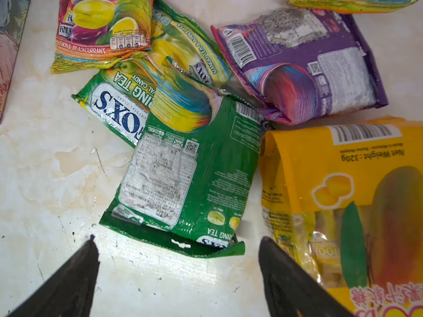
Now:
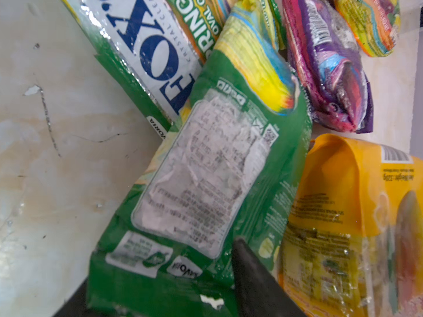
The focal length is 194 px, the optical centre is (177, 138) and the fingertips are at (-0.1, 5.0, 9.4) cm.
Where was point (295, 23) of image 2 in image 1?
[226, 56]
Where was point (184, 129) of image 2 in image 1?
[133, 158]
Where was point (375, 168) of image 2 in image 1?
[318, 152]
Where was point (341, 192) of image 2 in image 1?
[278, 177]
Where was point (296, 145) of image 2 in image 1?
[222, 145]
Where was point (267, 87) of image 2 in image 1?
[178, 120]
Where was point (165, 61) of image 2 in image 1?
[133, 123]
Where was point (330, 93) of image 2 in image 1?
[264, 98]
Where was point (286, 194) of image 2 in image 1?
[222, 179]
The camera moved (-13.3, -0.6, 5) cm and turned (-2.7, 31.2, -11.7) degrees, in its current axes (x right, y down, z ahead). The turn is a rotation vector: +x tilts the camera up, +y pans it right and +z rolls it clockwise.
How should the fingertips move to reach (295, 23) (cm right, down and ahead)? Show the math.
Same point in image 1: (226, 56)
Lens distortion: small
Corrected for the turn = (226, 56) rotated by (2.7, -31.2, 11.7) degrees = (136, 47)
Disparity in x = 136 - 295 = -159 px
Pixels from centre = 136 - 177 = -41 px
Depth = (focal length · move right - pixels from centre · move ahead) / disparity = (194 · (-13.3) - (-41) · 5) / (-159) = (-2580.2 - (-205)) / (-159) = -2375.2 / (-159) = 14.9 cm
Right of the camera ≈ 9.1 cm
Down from the camera ≈ -8.3 cm
From the fingertips = (right, down, depth) - fingertips = (9.1, -8.3, 14.9) - (-0.1, 5.0, 9.4) = (9.2, -13.3, 5.5) cm
Between the fingers? no
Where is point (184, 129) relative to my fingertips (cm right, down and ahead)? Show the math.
Same point in image 1: (133, 158)
Lens distortion: small
Corrected for the turn = (133, 158) rotated by (2.7, -31.2, 11.7) degrees = (-13, 128)
Disparity in x = -13 - 184 = -197 px
Pixels from centre = -13 - 177 = -190 px
Depth = (focal length · move right - pixels from centre · move ahead) / disparity = (194 · (-13.3) - (-190) · 5) / (-197) = (-2580.2 - (-950)) / (-197) = -1630.2 / (-197) = 8.3 cm
Right of the camera = (x - centre x) · depth / focal length = (184 - 177) · 8.3 / 194 = 0.3 cm
Down from the camera = (y - centre y) · depth / focal length = (129 - 138) · 8.3 / 194 = -0.4 cm
From the fingertips = (right, down, depth) - fingertips = (0.3, -0.4, 8.3) - (-0.1, 5.0, 9.4) = (0.4, -5.4, -1.1) cm
Between the fingers? no
